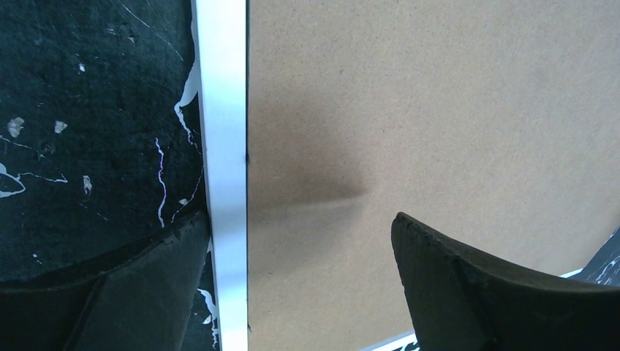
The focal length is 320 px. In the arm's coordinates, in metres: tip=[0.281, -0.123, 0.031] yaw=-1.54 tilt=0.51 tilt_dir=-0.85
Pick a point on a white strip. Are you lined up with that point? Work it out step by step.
White strip: pixel (227, 191)
Where the gripper would land: (293, 206)
Offset right in the picture: about -0.030 m
Offset up in the picture: about 0.018 m
Picture right, in the arm's axes = (cos(yaw), sin(yaw)) = (cos(-1.54), sin(-1.54)) = (0.031, -1.000)
Picture up, in the arm's axes = (-sin(yaw), cos(yaw)) = (1.000, 0.031)
Move = offset right * picture right + offset up * picture up = -0.030 * (0.031, -1.000) + 0.018 * (1.000, 0.031) = (0.017, 0.031) m
New position = tip + move = (0.281, -0.123) + (0.017, 0.031) = (0.298, -0.092) m
Distance to move = sqrt(0.017^2 + 0.031^2) = 0.035 m
Lined up (within 0.02 m)? 0.035 >= 0.02, so no
